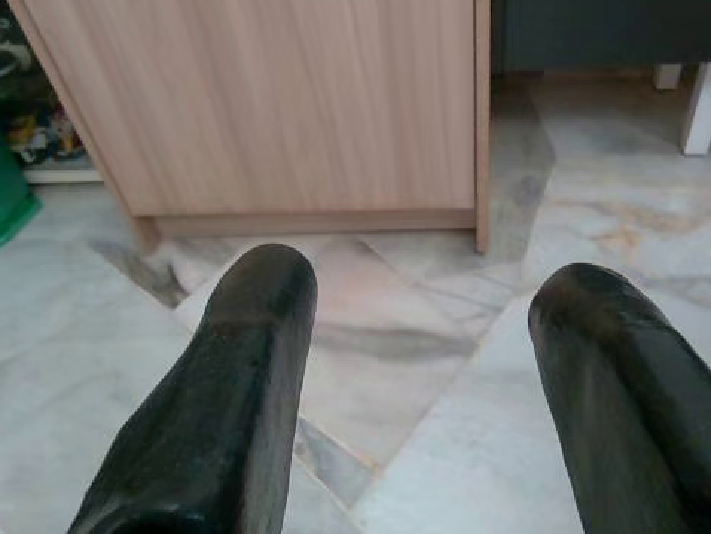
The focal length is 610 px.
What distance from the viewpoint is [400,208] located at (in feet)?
2.985

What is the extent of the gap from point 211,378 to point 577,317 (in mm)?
52

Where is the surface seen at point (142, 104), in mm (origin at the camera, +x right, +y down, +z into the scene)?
(-296, -226, 848)

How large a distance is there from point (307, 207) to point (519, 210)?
36.2cm

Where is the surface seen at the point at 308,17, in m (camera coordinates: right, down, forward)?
(-0.056, -0.301, 0.726)

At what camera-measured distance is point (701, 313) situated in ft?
2.638

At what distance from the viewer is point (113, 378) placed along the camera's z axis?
865 mm

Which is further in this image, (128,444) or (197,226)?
(197,226)

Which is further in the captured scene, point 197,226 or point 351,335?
point 197,226

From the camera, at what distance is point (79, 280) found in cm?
103.2

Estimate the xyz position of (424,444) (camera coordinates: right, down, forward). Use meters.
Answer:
(0.084, 0.214, 0.724)

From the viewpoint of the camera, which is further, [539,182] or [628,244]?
[539,182]

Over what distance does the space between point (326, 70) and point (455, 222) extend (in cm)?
31.3

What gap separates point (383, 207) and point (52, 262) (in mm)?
605

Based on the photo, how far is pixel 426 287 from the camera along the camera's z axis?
0.910 m

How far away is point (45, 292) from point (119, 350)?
0.223 m

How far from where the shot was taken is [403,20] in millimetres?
711

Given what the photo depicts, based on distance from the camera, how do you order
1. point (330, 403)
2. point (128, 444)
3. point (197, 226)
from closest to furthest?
1. point (128, 444)
2. point (330, 403)
3. point (197, 226)

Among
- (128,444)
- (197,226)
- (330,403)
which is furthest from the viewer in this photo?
(197,226)

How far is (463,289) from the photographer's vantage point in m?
0.897

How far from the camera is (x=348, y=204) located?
0.916m

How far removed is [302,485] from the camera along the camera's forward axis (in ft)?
2.313

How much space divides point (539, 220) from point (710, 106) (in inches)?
13.83
